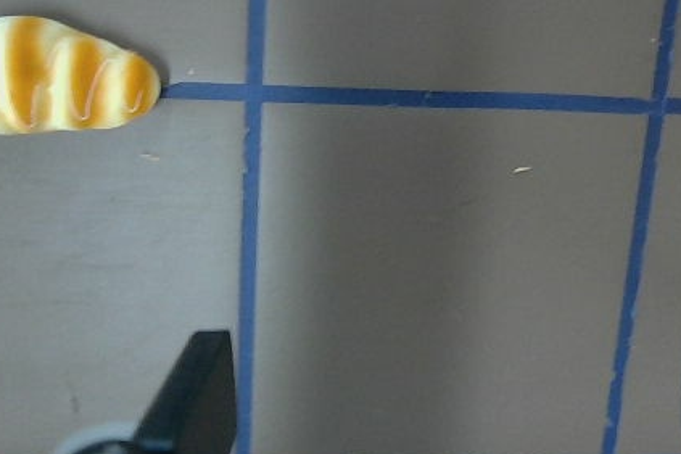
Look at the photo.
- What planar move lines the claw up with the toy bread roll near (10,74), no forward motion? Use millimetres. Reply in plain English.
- Getting the TCP in line with the toy bread roll near (10,74) takes 214mm to the left and 38mm up.
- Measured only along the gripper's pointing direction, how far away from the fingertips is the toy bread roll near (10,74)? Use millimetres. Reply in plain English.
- The forward offset of the toy bread roll near (10,74) from the gripper's fingertips along the approach axis is 226mm.
